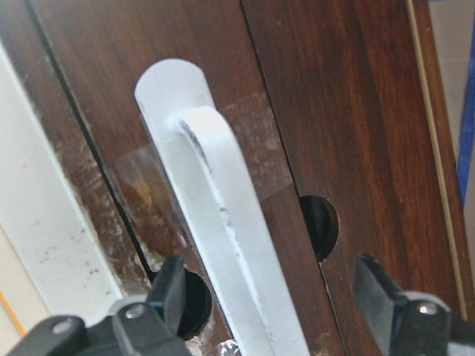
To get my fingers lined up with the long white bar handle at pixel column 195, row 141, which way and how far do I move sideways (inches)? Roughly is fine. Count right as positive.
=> -1
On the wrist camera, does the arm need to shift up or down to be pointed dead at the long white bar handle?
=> up
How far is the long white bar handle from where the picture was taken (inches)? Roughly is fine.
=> 5
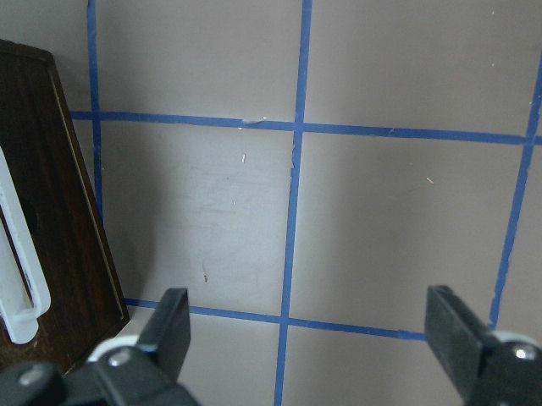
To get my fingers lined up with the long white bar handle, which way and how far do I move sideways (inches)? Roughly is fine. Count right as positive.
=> -9
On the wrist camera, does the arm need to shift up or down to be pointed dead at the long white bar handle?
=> down
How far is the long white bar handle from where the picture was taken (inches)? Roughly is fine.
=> 13
